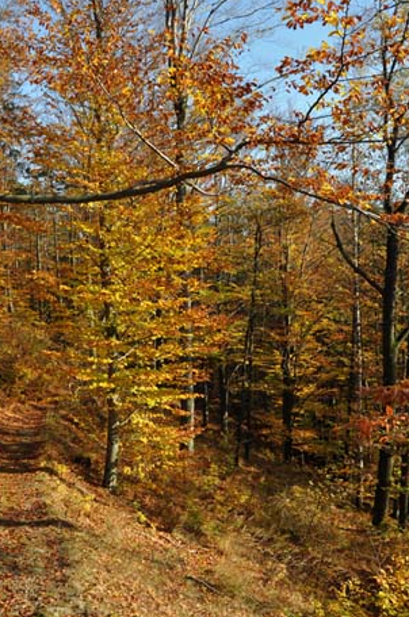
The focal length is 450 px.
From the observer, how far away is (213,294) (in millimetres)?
15099

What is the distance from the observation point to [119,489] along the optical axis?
10780 mm

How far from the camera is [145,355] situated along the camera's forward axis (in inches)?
369

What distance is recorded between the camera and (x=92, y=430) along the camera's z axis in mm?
12802

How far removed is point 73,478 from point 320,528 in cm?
645

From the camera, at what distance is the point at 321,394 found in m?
22.6

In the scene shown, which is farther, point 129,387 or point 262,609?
point 129,387

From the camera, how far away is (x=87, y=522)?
8.38 meters

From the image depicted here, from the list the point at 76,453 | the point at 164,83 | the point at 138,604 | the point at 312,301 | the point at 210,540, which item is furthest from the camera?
the point at 312,301

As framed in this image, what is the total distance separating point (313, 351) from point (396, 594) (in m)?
13.3

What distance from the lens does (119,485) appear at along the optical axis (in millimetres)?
10967

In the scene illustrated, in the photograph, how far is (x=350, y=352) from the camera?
65.0 ft

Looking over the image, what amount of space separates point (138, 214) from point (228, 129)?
144 inches

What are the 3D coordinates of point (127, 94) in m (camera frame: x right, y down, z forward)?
(-1.26, -3.51, 7.49)

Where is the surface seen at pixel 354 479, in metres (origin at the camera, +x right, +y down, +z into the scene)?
(5.26, 6.05, 15.85)

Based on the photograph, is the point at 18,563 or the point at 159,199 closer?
the point at 18,563

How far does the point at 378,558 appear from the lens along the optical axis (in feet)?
33.9

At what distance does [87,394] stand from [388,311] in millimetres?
9857

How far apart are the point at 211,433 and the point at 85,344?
1165 centimetres

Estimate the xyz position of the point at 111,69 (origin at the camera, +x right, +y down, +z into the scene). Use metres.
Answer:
(-1.74, -4.45, 8.52)

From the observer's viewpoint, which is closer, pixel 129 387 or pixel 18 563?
pixel 18 563

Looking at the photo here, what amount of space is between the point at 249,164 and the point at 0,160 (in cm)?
2529

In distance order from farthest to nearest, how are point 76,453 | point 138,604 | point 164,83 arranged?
point 76,453, point 164,83, point 138,604
